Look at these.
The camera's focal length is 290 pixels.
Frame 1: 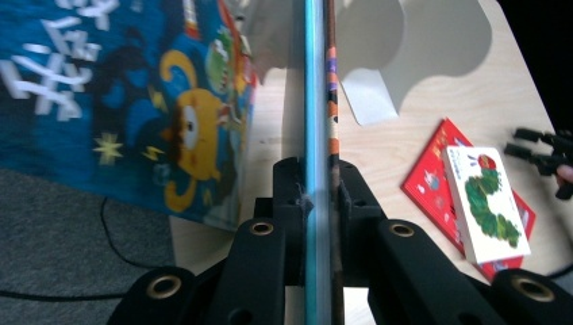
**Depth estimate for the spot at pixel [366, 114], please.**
approximately 453mm

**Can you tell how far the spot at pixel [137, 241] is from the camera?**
approximately 867mm

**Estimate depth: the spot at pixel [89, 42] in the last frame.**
approximately 144mm

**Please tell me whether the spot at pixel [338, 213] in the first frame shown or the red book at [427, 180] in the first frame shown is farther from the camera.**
the red book at [427, 180] in the first frame shown

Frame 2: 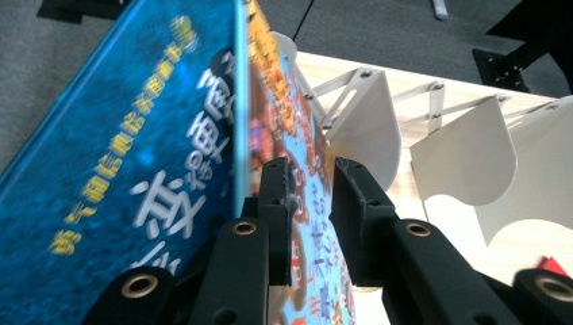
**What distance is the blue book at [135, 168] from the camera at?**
approximately 112mm

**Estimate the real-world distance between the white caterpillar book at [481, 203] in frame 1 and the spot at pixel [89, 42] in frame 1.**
approximately 529mm

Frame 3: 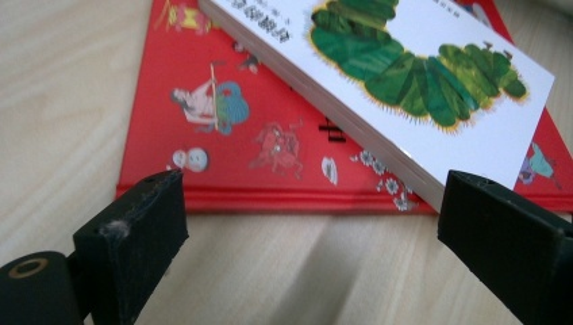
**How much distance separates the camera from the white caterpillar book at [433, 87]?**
approximately 149mm

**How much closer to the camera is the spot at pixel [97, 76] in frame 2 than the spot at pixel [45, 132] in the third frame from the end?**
26mm

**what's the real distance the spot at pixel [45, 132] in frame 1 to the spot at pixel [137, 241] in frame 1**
approximately 854mm

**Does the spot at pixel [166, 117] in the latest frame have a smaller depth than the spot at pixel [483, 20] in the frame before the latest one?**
yes

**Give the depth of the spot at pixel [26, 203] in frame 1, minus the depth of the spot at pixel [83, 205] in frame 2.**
698mm

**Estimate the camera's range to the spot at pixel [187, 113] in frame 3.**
approximately 126mm

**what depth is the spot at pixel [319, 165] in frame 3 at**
approximately 131mm

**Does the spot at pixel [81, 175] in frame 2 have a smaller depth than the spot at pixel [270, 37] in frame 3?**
yes

